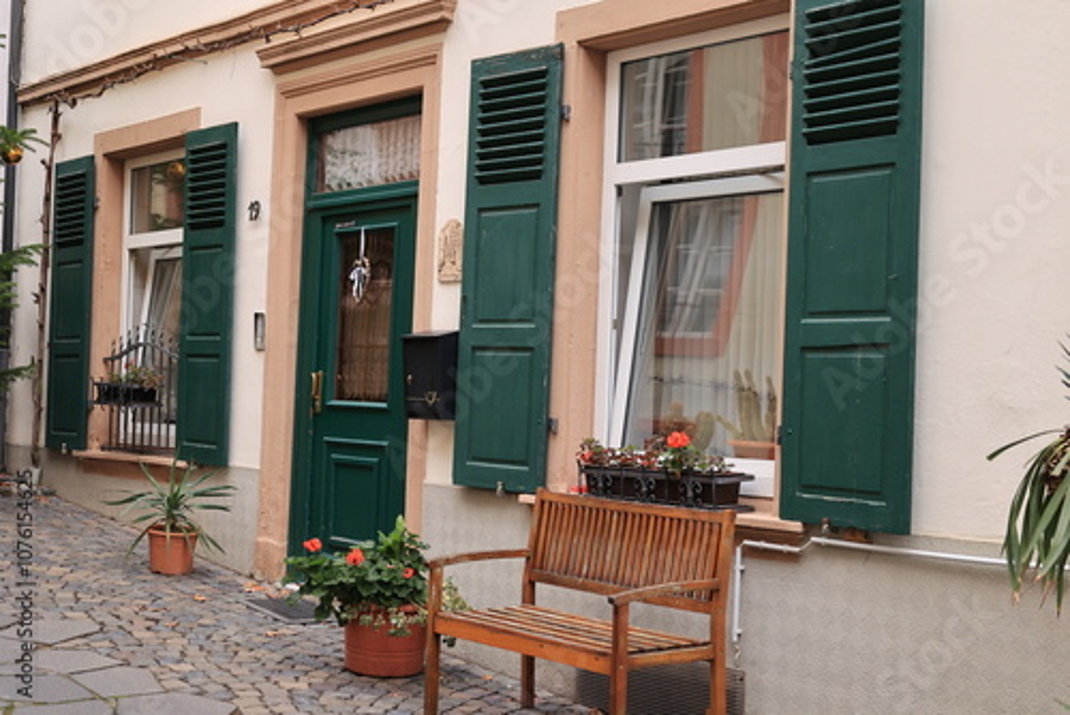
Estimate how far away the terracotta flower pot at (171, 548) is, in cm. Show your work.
Opposite edges: (147, 539), (197, 539)
Physical size ≈ 27.7 cm
Size in the image = 197 - 147 = 50 px
Focal length ≈ 1330 px
Distance = focal length × physical size / size in the image = 1330 × 27.7 / 50 = 736.8 cm
